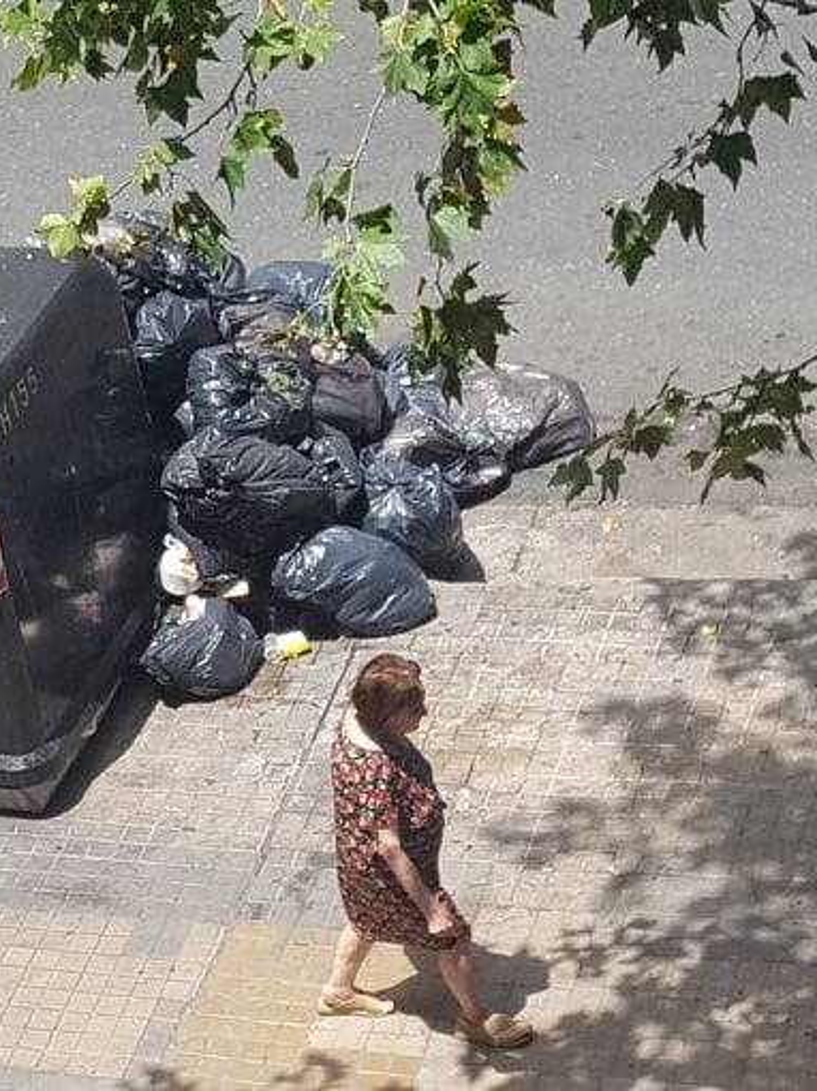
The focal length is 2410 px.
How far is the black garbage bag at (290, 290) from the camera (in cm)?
1007.0
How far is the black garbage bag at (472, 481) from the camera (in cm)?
956.2
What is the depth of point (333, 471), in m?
9.039
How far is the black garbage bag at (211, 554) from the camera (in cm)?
882.8
